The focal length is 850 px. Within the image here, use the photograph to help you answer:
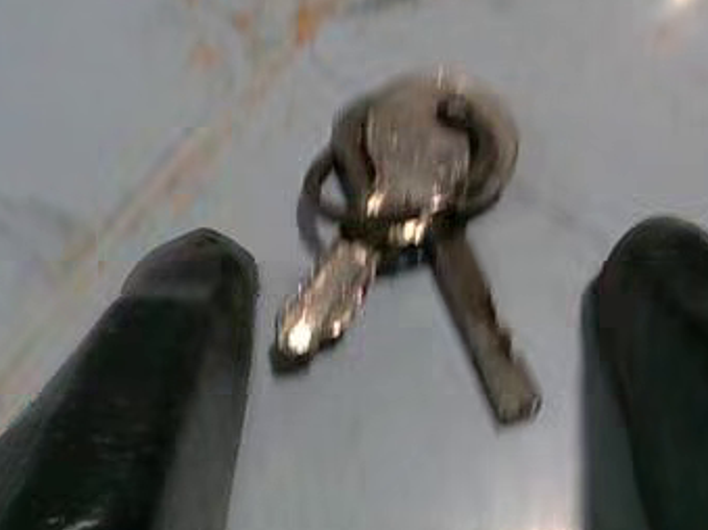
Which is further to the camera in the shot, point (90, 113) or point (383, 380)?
point (90, 113)

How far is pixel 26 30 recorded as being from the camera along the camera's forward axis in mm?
132

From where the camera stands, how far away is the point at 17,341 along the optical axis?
0.105 m

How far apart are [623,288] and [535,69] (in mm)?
41

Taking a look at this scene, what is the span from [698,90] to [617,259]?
36mm

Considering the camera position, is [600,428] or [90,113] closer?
[600,428]

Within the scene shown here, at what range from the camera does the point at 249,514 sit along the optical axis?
94 mm

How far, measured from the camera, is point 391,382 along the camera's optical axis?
0.101 m

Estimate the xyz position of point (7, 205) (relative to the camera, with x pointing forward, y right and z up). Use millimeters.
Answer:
(115, -48, 8)

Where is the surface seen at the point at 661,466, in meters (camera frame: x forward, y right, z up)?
(0.091, 0.033, -0.022)

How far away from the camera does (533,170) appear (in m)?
0.116

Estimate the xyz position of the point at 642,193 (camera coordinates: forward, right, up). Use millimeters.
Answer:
(114, 40, 10)

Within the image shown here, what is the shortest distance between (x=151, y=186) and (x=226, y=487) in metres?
0.045

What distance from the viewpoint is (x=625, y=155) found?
4.63 inches

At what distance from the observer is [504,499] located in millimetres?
94

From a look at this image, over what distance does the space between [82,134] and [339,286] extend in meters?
0.046

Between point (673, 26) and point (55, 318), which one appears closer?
point (55, 318)

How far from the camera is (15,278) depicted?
0.109 meters

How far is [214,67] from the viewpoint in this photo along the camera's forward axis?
0.127 meters

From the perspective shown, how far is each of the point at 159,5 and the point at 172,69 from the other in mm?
15
